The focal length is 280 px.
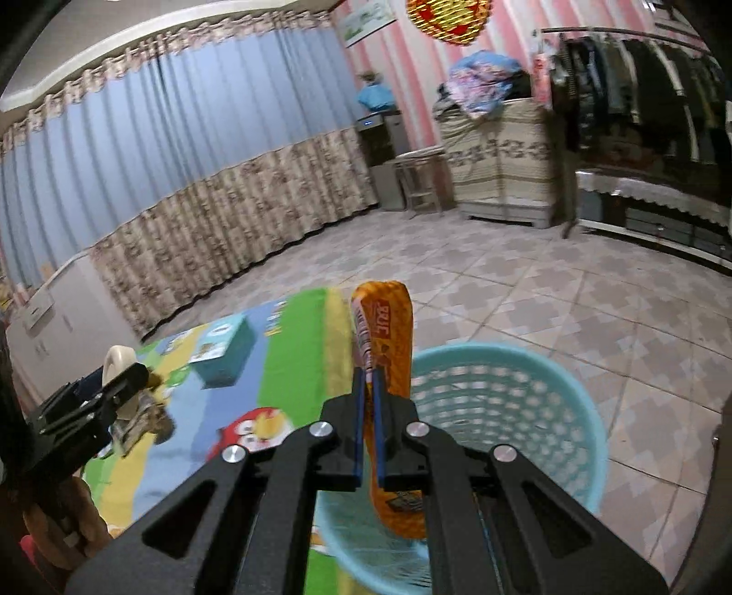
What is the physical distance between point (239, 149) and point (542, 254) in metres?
2.478

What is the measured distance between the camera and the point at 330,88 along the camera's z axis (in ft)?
7.723

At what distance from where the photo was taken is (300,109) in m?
2.270

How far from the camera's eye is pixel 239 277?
7.856ft

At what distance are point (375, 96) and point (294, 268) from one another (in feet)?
6.050

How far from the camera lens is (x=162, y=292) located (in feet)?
6.470

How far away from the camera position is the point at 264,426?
0.278 metres

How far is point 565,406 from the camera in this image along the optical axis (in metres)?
0.201

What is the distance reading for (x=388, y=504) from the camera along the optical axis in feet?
0.374

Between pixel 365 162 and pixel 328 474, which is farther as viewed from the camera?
pixel 365 162

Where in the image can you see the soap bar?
[117, 362]

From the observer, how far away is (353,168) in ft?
9.057

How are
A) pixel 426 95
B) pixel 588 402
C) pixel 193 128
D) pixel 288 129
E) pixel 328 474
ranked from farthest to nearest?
pixel 288 129 > pixel 426 95 > pixel 193 128 > pixel 588 402 > pixel 328 474

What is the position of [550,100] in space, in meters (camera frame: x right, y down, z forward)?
(1.010, -1.090, 1.009)

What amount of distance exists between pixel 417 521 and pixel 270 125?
2839 millimetres

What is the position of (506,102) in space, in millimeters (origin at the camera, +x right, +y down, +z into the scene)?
(852, -1185, 1252)

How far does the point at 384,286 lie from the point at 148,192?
8.241 ft

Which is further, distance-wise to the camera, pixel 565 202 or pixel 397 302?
pixel 565 202

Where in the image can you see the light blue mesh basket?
(504, 403)

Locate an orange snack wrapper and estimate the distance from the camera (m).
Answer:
[389, 330], 0.130 m
